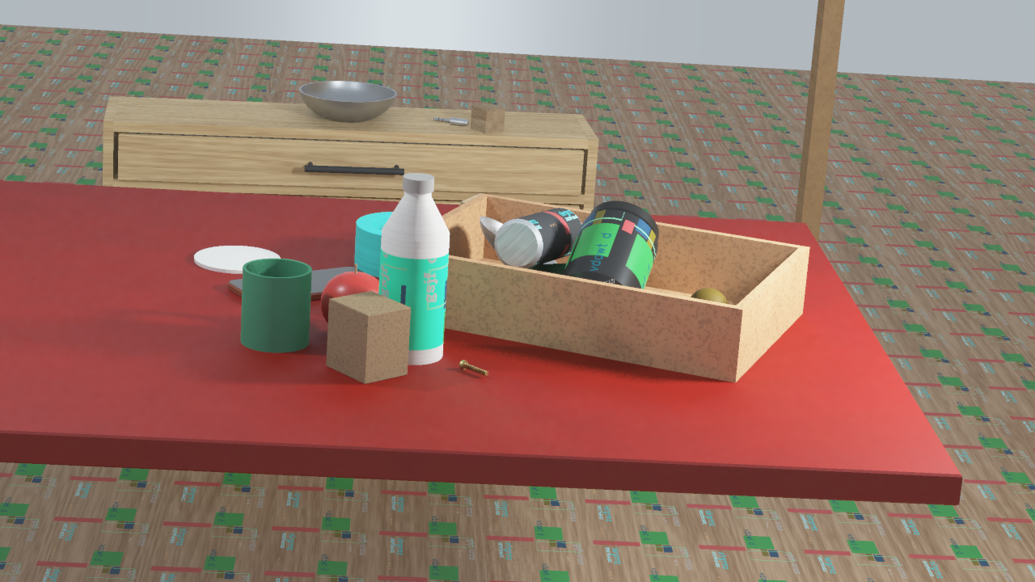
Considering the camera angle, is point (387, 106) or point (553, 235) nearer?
point (553, 235)

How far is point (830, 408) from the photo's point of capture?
213.6 centimetres

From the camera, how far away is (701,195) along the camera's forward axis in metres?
5.344

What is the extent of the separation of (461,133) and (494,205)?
1.154 metres

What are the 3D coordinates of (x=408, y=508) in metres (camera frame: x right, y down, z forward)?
(-0.165, 0.329, 3.395)

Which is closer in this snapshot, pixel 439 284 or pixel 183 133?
pixel 439 284

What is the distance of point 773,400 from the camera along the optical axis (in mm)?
2147

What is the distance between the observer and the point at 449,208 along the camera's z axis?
274.5 cm

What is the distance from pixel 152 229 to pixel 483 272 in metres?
0.497

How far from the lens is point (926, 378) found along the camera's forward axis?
4.144m

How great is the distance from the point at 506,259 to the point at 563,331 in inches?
4.29

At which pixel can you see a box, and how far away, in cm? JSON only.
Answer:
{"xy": [368, 337], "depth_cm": 210.1}

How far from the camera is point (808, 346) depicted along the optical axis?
2315mm

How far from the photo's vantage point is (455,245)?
245.0 cm

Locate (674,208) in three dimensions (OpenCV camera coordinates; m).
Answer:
(0.365, -0.191, 5.204)

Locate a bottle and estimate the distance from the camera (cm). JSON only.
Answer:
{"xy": [417, 266], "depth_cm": 214.7}

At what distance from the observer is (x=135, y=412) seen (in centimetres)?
200.3

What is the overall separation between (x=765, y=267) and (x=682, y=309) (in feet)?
0.825

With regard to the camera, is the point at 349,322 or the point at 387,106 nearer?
the point at 349,322
